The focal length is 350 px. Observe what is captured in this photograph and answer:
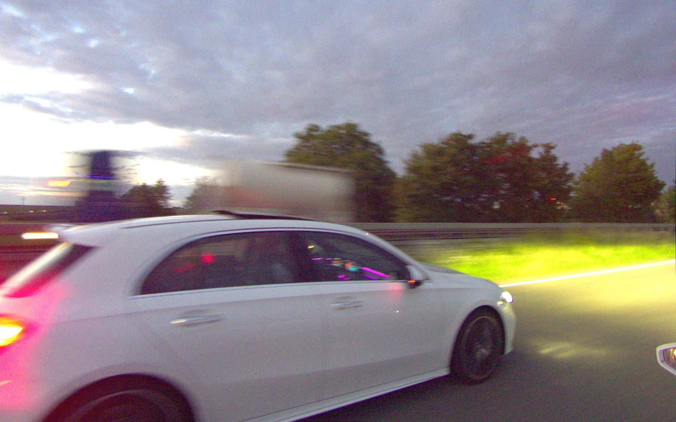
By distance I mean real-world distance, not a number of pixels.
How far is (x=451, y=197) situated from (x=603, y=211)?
2555 centimetres

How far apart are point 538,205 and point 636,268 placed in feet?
110

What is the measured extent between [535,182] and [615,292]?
96.9ft

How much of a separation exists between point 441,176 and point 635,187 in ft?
109

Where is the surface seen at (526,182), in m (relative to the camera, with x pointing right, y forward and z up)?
(17.80, 33.14, 2.87)

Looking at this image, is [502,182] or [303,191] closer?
[303,191]

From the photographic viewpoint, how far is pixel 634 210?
47.4 metres

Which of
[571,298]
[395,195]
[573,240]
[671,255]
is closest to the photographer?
[571,298]

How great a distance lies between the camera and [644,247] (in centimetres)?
1319

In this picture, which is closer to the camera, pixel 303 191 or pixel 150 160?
pixel 150 160

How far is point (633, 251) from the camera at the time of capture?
12.4 metres

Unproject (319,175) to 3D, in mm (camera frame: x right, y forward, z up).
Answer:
(-980, 16053, 1684)

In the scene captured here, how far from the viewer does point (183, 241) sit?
205cm

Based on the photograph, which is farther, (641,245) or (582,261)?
(641,245)

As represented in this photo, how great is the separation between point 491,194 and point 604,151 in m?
19.3

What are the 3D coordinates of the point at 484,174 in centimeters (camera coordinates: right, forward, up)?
(1260, 3038, 327)

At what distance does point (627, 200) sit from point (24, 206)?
5845 centimetres

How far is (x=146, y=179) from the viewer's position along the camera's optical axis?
12.3m

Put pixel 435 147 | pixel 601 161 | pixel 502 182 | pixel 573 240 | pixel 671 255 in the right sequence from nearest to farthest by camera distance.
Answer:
pixel 573 240
pixel 671 255
pixel 435 147
pixel 502 182
pixel 601 161

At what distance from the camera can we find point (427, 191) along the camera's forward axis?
27.5 meters

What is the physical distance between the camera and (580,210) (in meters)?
40.8

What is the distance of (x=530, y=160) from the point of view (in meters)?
33.5

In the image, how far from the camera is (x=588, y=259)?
10.5m
